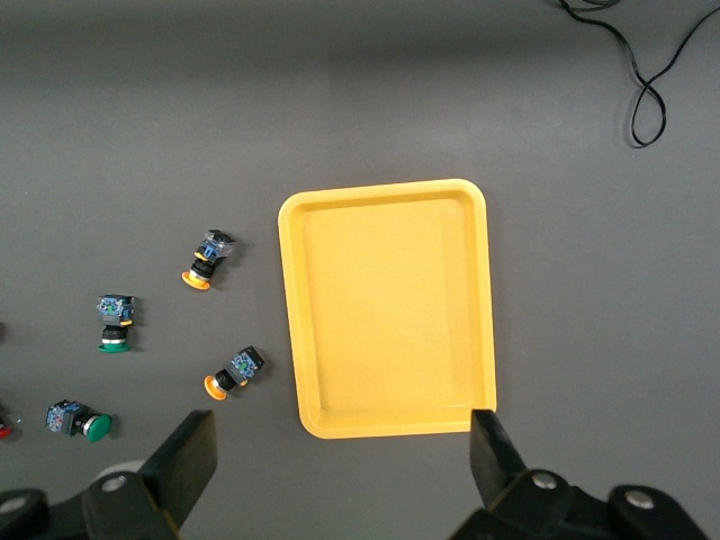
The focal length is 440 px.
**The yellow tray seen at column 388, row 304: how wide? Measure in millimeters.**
269

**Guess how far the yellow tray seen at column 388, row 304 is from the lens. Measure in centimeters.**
59.7

